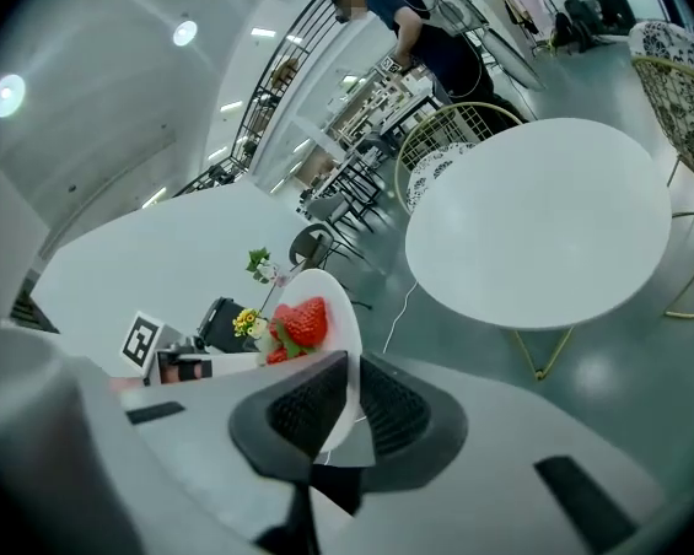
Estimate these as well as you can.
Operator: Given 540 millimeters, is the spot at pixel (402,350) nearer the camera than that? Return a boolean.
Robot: False
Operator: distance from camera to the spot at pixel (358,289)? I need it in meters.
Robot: Approximately 1.783 meters.
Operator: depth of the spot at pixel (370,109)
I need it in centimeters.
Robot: Approximately 333.9 centimeters.
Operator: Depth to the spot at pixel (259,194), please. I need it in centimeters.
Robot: Approximately 340.0 centimeters.
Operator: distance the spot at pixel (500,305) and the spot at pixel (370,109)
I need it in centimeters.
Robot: Approximately 501.9 centimeters.
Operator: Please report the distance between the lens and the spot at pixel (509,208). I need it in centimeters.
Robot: Approximately 23.2 centimeters.
